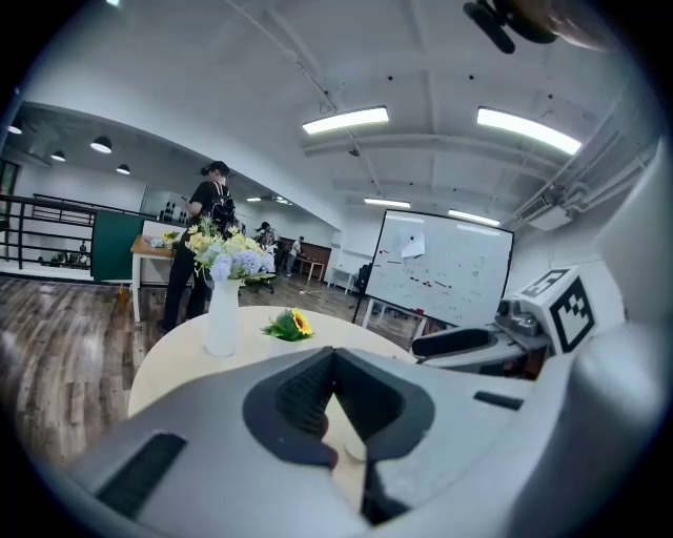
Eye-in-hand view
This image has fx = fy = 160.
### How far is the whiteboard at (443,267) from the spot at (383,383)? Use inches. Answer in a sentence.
The whiteboard at (443,267) and the spot at (383,383) sit about 56.0 in from each other.

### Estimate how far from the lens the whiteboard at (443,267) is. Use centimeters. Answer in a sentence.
The z-distance from the camera to the whiteboard at (443,267) is 117.5 cm.

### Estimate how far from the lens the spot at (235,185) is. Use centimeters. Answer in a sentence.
Relative to the camera, the spot at (235,185) sits at a depth of 390.5 cm.

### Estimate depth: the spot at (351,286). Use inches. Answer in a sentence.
The distance from the camera to the spot at (351,286) is 198.1 in.

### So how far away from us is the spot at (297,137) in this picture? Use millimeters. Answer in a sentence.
The spot at (297,137) lies at roughly 2818 mm from the camera.

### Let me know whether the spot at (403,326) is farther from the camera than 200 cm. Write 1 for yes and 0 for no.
1

